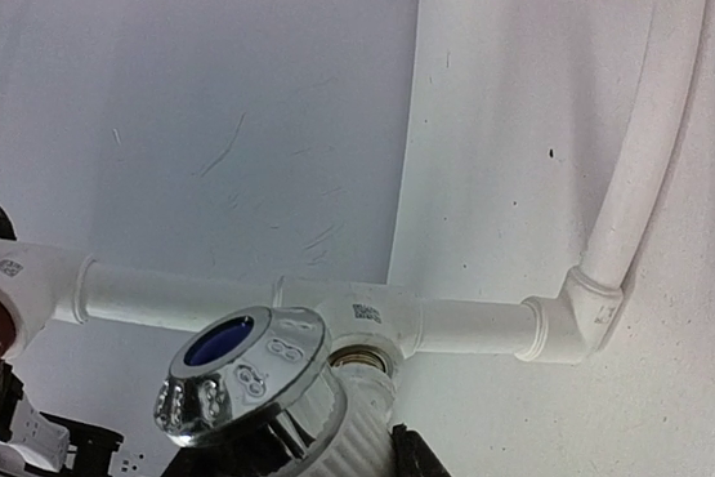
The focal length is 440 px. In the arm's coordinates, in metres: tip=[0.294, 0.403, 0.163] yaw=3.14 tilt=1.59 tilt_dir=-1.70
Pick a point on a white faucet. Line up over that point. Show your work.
White faucet: at (285, 418)
Spot straight below the gripper: right of the picture
Gap right in the picture ~ 0.023 m (as if seen from straight overhead; perspective puts the point's pixel left of the landing spot)
Gap up in the picture ~ -0.014 m
Picture right, in the arm's axes = (cos(yaw), sin(yaw)) = (cos(3.14), sin(3.14)) = (-1.000, 0.002)
Picture up, in the arm's axes = (-sin(yaw), cos(yaw)) = (-0.002, -1.000)
Move = gap right * picture right + gap up * picture up = 0.023 * (-1.000, 0.002) + (-0.014) * (-0.002, -1.000) = (-0.023, 0.014) m
Target = tip + move = (0.294, 0.403) + (-0.023, 0.014) = (0.271, 0.417) m
Length of the move = sqrt((-0.023)**2 + 0.014**2) = 0.027 m
Lined up before moving (within 0.02 m)? 0.027 >= 0.02, so no
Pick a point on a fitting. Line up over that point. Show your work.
Fitting: at (363, 312)
Spot straight below the gripper: right of the picture
Gap right in the picture ~ -0.003 m
Gap up in the picture ~ 0.080 m
Picture right, in the arm's axes = (cos(yaw), sin(yaw)) = (cos(3.14), sin(3.14)) = (-1.000, 0.002)
Picture up, in the arm's axes = (-sin(yaw), cos(yaw)) = (-0.002, -1.000)
Move = gap right * picture right + gap up * picture up = -0.003 * (-1.000, 0.002) + 0.080 * (-0.002, -1.000) = (0.003, -0.080) m
Target = tip + move = (0.294, 0.403) + (0.003, -0.080) = (0.297, 0.323) m
Length of the move = sqrt(0.003**2 + (-0.080)**2) = 0.080 m
Lined up before moving (within 0.02 m)? 0.080 >= 0.02, so no
